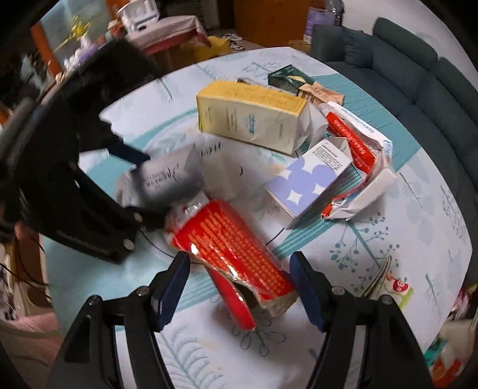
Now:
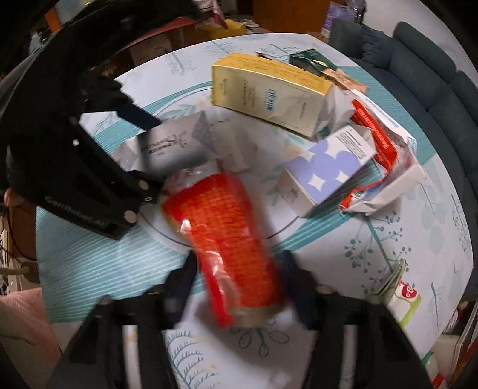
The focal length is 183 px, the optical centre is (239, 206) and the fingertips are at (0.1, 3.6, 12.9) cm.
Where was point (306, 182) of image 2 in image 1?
[285, 198]
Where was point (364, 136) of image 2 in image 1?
[341, 146]
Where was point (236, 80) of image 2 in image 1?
[219, 108]
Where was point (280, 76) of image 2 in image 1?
[257, 101]
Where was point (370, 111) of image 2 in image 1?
[346, 121]
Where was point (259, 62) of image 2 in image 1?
[238, 89]
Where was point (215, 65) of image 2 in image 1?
[199, 96]
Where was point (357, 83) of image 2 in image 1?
[333, 93]
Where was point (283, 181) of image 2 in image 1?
[267, 199]
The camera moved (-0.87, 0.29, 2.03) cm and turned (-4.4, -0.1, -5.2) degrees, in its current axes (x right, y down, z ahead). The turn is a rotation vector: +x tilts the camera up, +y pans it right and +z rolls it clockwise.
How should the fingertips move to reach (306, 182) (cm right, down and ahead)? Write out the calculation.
In image 1: (285, 198)
Lens distortion: too large to triangulate
Depth by eye: about 11.9 cm
Right of the camera = (x - centre x) * depth / focal length = (306 - 239) * 11.9 / 183 = 4.4 cm
Down from the camera = (y - centre y) * depth / focal length = (182 - 206) * 11.9 / 183 = -1.6 cm
From the fingertips = (right, down, depth) - fingertips = (4.4, -1.6, 11.9) - (0.1, 3.6, 12.9) = (4.3, -5.2, -1.0) cm
If I closed now, would that point be between the fingertips? no
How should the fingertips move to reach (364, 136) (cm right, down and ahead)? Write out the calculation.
In image 1: (341, 146)
Lens distortion: too large to triangulate
Depth by eye: about 13.2 cm
Right of the camera: about 11.6 cm
Down from the camera: about -6.5 cm
From the fingertips = (right, down, depth) - fingertips = (11.6, -6.5, 13.2) - (0.1, 3.6, 12.9) = (11.5, -10.1, 0.3) cm
If I closed now, would that point be between the fingertips? no
